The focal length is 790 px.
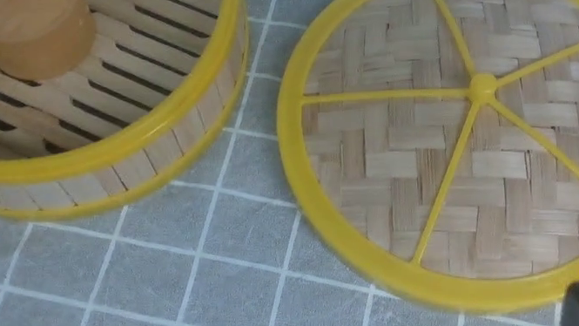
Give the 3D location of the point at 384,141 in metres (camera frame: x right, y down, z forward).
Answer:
(0.052, -0.012, 0.431)

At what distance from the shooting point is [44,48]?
0.433m

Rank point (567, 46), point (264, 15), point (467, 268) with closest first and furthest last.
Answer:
point (467, 268) → point (567, 46) → point (264, 15)

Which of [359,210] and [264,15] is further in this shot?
[264,15]

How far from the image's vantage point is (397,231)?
0.417 m

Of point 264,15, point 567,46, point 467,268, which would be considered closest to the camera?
point 467,268

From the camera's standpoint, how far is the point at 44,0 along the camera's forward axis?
425mm

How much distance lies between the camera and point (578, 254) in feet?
1.338

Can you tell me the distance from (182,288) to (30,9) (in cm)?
17.0

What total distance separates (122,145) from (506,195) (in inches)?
7.88

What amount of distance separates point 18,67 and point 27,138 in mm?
39

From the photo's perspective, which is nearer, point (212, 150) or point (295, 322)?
point (295, 322)

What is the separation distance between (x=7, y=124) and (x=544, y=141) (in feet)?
0.981

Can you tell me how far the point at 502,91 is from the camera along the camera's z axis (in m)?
0.431

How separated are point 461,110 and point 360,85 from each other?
0.059 m

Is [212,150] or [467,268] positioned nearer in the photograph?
[467,268]

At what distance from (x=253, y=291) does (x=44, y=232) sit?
12.5 centimetres

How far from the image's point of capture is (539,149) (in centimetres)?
41.9

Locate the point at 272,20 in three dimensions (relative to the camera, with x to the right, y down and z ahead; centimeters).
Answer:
(-1.1, -9.1, 50.2)

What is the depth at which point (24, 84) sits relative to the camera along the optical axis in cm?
45.7

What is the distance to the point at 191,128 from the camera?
1.422ft

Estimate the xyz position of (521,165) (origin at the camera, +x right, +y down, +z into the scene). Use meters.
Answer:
(0.123, 0.001, 0.417)

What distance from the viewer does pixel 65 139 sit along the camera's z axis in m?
0.441
